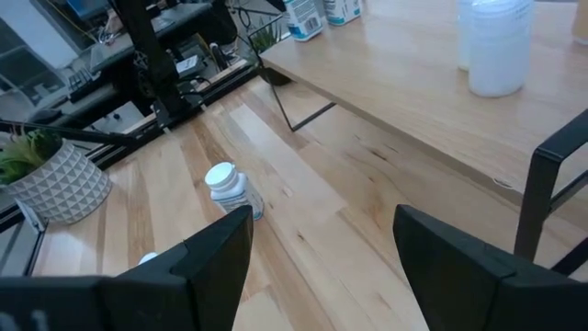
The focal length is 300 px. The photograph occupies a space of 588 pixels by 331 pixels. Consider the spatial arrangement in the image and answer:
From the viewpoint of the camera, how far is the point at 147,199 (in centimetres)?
56.0

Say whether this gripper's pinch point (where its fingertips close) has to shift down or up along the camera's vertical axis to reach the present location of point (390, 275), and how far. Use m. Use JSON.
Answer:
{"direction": "down", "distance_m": 0.085}

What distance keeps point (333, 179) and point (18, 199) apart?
58.1 centimetres

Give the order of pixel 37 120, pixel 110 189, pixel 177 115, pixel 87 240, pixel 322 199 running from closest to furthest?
pixel 322 199
pixel 87 240
pixel 110 189
pixel 177 115
pixel 37 120

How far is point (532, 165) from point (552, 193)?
0.055 ft

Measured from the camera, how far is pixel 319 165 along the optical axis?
0.449 meters

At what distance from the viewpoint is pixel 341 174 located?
41.9 centimetres

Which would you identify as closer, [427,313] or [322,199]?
[427,313]

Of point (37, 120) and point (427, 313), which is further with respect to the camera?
point (37, 120)

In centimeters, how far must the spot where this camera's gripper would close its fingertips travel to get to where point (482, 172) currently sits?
11.2

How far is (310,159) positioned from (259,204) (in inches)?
4.28

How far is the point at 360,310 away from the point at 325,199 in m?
0.151

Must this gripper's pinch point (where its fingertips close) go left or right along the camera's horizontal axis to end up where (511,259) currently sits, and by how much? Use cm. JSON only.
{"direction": "right", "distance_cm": 3.7}

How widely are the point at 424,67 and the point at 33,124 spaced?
72.0 centimetres

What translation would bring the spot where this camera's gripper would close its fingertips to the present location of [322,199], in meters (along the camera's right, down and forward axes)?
(0.022, 0.020, 0.290)

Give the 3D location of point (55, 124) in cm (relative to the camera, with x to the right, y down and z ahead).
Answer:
(-81.5, -15.5, 99.2)

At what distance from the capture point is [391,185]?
373mm

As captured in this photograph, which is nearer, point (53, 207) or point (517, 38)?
point (517, 38)

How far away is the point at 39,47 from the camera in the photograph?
9.781ft

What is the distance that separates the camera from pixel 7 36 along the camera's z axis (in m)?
2.827

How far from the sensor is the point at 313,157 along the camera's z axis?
46.7 cm

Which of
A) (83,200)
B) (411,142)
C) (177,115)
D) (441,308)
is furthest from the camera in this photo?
(177,115)

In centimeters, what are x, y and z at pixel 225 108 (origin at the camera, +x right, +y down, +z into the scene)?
(-17.5, -14.9, 72.0)

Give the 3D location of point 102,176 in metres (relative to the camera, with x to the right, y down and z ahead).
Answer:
(-0.421, 0.012, 0.636)

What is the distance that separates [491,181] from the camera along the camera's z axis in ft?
0.541

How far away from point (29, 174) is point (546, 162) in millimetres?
693

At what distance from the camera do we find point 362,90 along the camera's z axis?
27.3 cm
